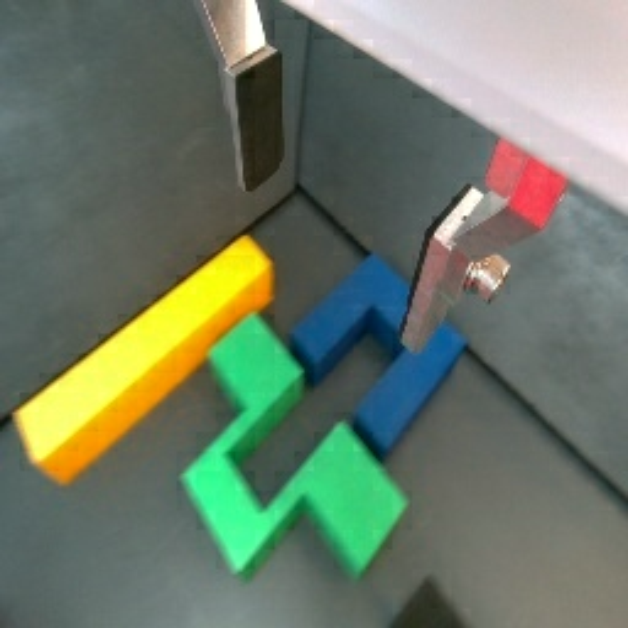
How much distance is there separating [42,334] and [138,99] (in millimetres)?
167

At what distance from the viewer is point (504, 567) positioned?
0.848 ft

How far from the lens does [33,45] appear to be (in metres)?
0.288

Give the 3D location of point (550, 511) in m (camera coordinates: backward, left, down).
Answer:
(-0.276, -0.177, 0.106)

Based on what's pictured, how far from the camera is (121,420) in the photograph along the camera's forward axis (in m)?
0.288

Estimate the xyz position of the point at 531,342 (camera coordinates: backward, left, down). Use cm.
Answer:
(-30.6, -18.0, 1.5)

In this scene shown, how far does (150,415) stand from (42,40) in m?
0.232

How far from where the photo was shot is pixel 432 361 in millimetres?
296

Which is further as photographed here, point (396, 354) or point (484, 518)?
point (396, 354)

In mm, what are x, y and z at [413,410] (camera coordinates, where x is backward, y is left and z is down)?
(-278, -77, 51)

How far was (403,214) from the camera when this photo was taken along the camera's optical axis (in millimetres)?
362

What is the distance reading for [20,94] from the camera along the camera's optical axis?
0.286 m

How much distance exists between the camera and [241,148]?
15.6cm

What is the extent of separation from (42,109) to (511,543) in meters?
0.423

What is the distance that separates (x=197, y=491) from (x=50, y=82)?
0.261 metres

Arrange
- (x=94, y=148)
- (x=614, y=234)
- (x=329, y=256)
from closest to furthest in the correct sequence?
1. (x=614, y=234)
2. (x=94, y=148)
3. (x=329, y=256)

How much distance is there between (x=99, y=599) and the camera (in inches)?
9.68

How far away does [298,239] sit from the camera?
0.396 meters

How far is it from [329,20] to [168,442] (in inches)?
10.72

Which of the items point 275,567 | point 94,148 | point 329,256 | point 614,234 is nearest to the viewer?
point 275,567

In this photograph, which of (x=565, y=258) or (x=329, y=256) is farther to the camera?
(x=329, y=256)

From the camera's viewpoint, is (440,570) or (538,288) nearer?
(440,570)

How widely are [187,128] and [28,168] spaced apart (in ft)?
0.422
